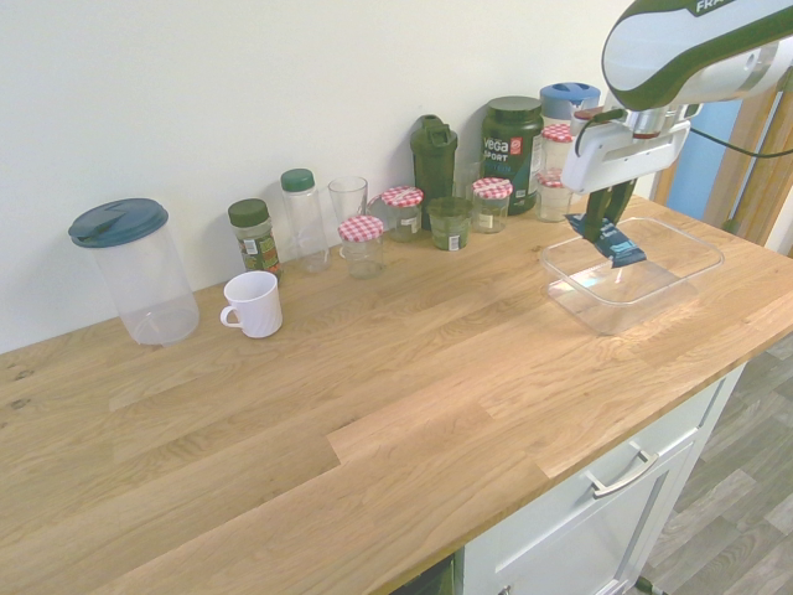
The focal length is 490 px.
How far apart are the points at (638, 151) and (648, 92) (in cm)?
19.2
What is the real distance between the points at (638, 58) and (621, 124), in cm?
15.9
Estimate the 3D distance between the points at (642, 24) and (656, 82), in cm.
5.3
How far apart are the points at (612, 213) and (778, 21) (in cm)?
36.5
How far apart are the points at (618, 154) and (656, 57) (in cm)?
19.1
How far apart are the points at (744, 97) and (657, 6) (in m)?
0.150
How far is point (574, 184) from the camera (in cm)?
60.9
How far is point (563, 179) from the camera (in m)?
0.622
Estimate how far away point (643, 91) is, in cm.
45.5
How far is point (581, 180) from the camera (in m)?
0.600
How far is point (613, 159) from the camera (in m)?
0.609
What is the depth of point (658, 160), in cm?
66.3
